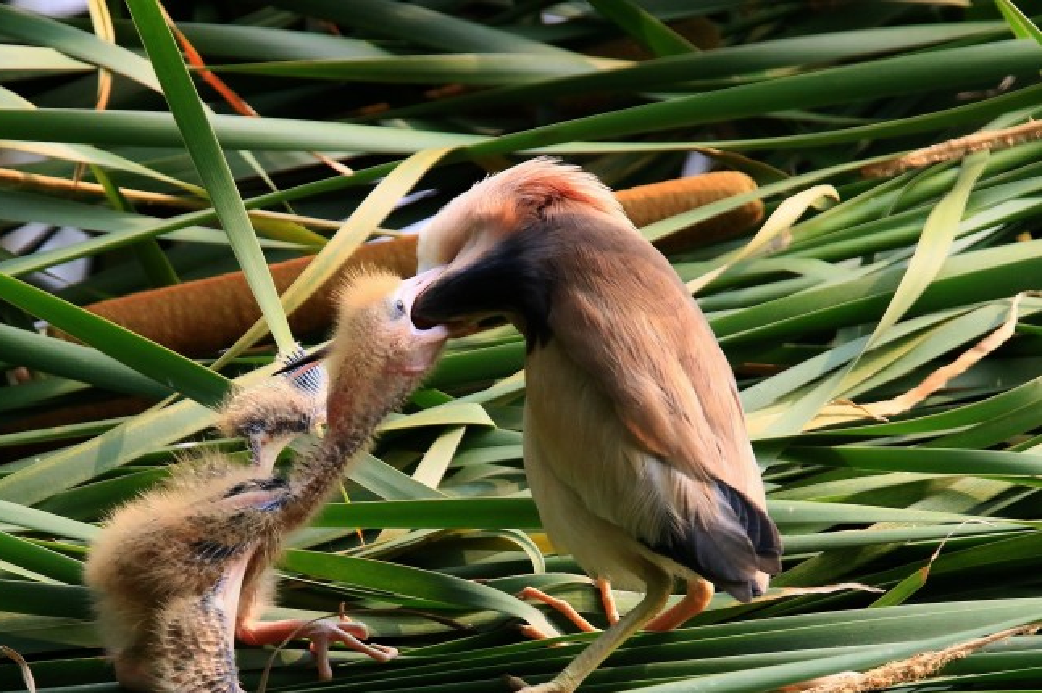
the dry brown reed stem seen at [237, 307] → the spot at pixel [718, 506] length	8.7 in.
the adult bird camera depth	27.6 in.
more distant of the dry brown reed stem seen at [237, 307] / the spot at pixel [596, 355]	The dry brown reed stem seen at [237, 307].
